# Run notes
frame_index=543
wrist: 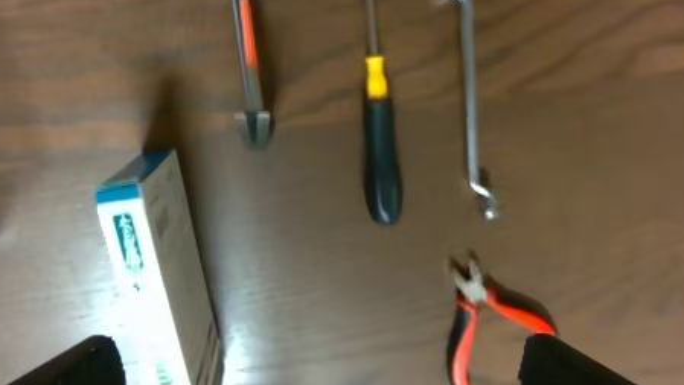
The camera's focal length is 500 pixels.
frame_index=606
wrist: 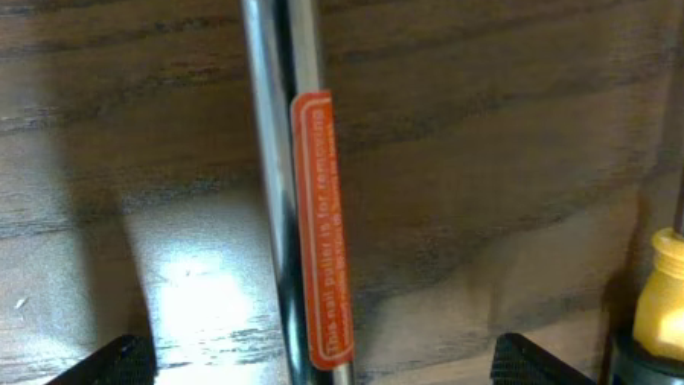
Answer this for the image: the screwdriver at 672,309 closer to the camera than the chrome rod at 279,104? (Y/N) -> N
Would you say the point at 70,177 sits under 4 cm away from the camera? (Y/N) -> N
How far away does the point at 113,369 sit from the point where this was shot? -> 7.7 cm
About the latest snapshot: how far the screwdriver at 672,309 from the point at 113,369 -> 10.0 cm
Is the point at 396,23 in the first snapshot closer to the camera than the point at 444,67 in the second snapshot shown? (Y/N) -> N
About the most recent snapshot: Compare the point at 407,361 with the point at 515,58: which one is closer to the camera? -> the point at 515,58
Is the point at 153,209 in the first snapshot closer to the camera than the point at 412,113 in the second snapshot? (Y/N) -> N
